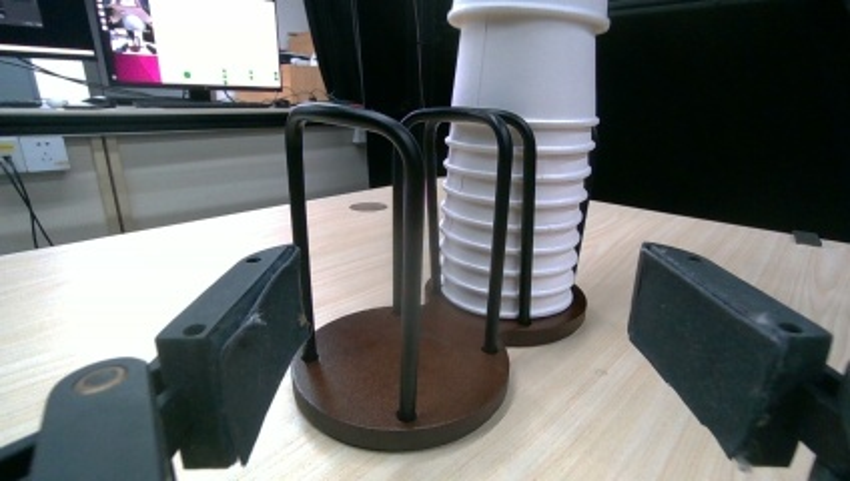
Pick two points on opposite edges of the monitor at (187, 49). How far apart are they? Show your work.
Physical span ≈ 49.5 cm
Endpoints: (97, 49), (277, 49)
Span in the image = 277 - 97 = 180 px
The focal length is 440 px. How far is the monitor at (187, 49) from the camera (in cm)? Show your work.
Depth = focal length × physical span / span in the image = 440 × 49.5 / 180 = 121.0 cm
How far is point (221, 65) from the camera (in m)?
1.327
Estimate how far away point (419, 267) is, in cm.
15.3
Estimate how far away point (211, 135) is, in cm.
142.1
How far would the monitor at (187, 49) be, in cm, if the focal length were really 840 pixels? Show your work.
Depth = focal length × physical span / span in the image = 840 × 49.5 / 180 = 231.0 cm
